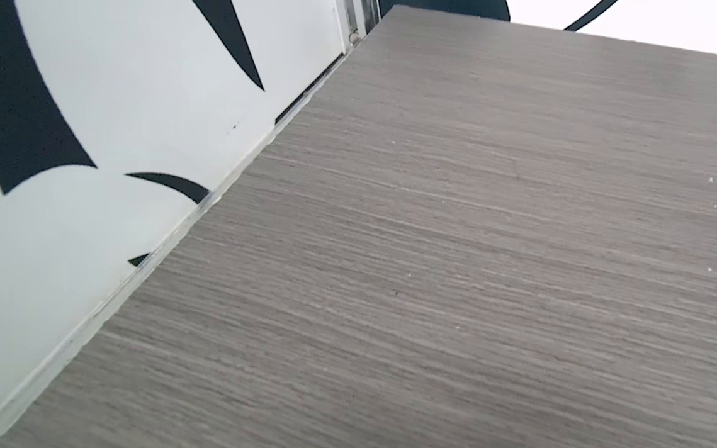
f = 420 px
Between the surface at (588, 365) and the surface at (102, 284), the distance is 0.290 metres.
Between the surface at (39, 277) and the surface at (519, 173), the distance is 0.274 metres.
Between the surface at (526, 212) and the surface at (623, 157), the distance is 0.083 metres.
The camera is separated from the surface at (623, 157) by 0.242 metres.
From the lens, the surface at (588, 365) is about 0.160 metres away.
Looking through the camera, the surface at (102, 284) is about 0.307 metres away.
